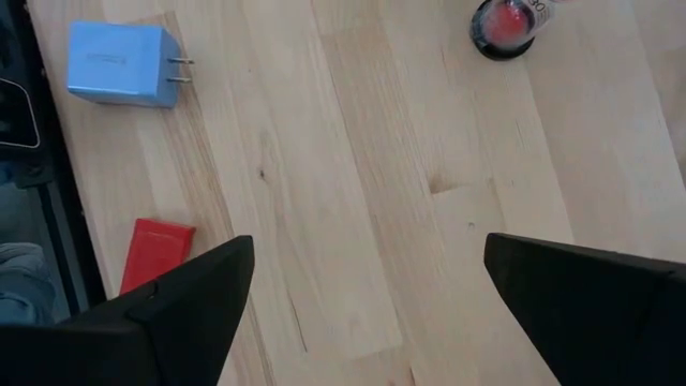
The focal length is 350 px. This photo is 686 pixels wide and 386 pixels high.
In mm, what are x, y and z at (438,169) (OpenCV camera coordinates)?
(70, -16, 250)

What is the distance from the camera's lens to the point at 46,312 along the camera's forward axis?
233mm

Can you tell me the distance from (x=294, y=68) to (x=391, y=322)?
19.2 centimetres

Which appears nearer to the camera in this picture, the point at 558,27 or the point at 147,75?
the point at 147,75

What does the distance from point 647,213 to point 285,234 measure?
10.56 inches

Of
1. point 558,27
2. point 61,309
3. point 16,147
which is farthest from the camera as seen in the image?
point 558,27

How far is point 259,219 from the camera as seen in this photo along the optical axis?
0.243 metres

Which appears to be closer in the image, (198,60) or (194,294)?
(194,294)

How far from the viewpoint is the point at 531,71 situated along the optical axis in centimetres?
25.5

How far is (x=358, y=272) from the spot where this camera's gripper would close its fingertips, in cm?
14.2

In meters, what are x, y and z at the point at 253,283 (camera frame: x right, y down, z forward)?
(-0.061, 0.064, 0.242)

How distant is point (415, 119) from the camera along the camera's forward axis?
0.820 feet

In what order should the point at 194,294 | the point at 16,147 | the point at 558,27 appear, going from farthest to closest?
1. the point at 558,27
2. the point at 16,147
3. the point at 194,294

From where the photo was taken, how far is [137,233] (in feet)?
0.738

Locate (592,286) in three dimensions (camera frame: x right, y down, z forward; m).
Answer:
(0.049, 0.019, 0.068)

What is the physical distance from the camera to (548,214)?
254 millimetres

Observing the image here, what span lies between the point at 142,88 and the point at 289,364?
0.205 m

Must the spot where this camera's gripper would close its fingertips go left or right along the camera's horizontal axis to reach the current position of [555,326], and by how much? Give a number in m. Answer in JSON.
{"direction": "right", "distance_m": 0.038}

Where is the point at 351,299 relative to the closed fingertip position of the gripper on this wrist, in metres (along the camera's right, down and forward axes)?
(-0.004, 0.057, 0.136)

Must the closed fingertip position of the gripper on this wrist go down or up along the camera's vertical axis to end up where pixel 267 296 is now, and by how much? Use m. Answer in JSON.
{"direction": "down", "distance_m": 0.054}

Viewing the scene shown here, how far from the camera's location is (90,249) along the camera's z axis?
240mm

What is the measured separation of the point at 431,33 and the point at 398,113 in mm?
64

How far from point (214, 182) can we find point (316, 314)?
0.381 ft

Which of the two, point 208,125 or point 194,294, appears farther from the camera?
point 208,125

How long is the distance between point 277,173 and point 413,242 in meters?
0.108

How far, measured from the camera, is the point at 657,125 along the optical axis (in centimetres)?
25.9

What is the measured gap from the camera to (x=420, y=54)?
0.825 feet
